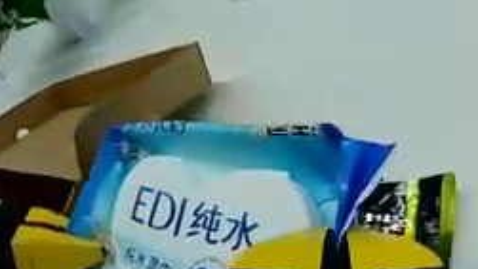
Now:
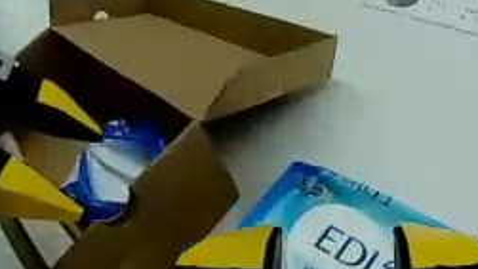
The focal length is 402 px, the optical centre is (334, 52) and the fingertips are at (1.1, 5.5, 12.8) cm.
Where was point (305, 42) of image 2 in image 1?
[160, 65]
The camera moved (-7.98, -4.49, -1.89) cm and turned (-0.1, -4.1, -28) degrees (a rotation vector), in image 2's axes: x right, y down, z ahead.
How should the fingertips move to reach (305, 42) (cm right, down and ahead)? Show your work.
In image 1: (160, 65)
Lens distortion: too large to triangulate
Depth by eye ≈ 37.7 cm
Right of the camera = (x − centre x) × depth / focal length = (305 − 334) × 37.7 / 402 = -2.7 cm
Down from the camera = (y − centre y) × depth / focal length = (42 − 52) × 37.7 / 402 = -0.9 cm
Offset = (right, down, depth) − fingertips = (-2.7, -0.9, 37.7) − (1.1, 5.5, 12.8) = (-3.8, -6.4, 24.9) cm
Would the fingertips close on that exact spot? no
